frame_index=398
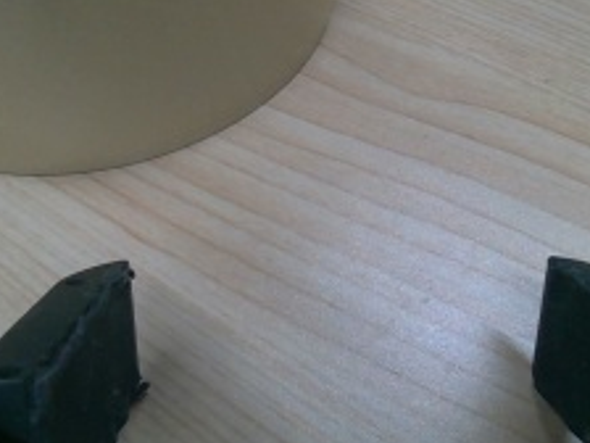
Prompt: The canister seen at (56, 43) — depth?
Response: Depth: 0.100 m.

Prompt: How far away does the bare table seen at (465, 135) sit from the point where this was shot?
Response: Roughly 0.136 m.

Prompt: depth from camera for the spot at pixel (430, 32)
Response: Roughly 0.155 m.

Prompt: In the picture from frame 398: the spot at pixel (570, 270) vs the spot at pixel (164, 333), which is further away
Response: Farther: the spot at pixel (164, 333)

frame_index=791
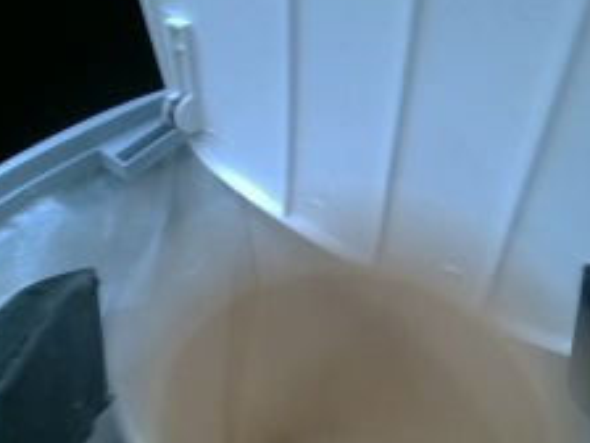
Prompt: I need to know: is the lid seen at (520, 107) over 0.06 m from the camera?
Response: yep

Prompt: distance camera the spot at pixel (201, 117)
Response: Somewhere near 0.184 m.

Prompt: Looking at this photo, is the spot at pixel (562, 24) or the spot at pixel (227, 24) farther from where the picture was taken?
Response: The spot at pixel (227, 24), by depth.

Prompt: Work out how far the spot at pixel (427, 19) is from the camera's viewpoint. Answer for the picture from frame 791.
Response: 0.121 m, roughly.

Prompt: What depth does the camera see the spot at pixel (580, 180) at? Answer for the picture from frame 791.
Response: It's roughly 0.117 m from the lens.

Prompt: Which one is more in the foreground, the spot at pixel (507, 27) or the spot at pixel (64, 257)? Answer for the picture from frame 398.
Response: The closer one is the spot at pixel (64, 257).

